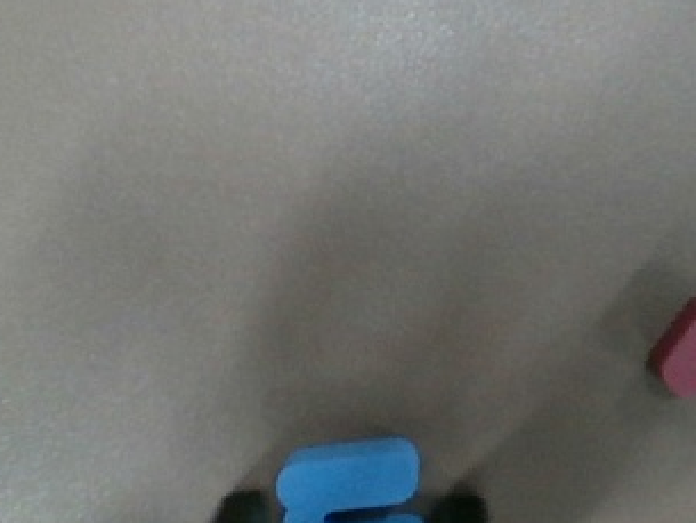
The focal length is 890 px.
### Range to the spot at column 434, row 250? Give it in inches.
Depth: 5.8 inches.

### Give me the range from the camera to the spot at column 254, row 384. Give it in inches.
It's roughly 6.0 inches from the lens.

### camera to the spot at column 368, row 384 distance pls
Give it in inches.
The spot at column 368, row 384 sits about 6.0 inches away.

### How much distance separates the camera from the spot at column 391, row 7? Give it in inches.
Roughly 5.5 inches from the viewpoint.

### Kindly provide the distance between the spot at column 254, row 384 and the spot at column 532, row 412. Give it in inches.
Around 1.9 inches.

